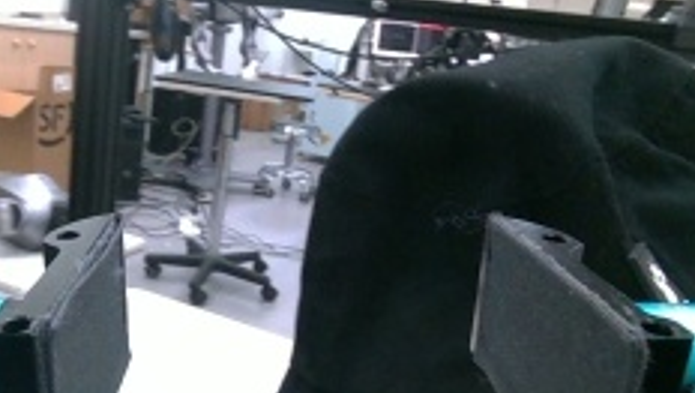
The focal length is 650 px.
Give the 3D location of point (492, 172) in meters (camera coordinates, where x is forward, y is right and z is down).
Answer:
(0.251, 0.052, -0.008)

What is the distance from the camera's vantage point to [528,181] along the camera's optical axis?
0.245 m

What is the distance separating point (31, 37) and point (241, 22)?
124.9cm

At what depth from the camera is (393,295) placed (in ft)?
0.848

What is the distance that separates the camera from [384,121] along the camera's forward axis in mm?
266

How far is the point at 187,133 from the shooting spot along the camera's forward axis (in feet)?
12.846

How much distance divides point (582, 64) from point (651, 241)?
0.070 meters

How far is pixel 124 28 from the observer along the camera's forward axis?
1318 mm

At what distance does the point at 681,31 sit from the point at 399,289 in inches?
37.73

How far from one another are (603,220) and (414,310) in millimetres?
72

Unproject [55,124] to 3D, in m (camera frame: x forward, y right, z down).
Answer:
(2.946, -1.389, -0.348)

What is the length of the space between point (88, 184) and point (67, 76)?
191.1cm

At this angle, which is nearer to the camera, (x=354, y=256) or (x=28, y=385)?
(x=28, y=385)

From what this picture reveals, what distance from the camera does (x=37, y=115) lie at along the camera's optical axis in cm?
283.1

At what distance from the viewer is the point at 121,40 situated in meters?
1.315

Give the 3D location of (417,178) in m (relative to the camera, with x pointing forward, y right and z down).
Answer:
(0.259, 0.026, -0.007)

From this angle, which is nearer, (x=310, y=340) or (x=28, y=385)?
(x=28, y=385)

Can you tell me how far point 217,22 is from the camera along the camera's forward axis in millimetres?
3944

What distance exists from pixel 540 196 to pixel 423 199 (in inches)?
1.62

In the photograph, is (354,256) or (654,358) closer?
(654,358)

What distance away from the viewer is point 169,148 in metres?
3.959
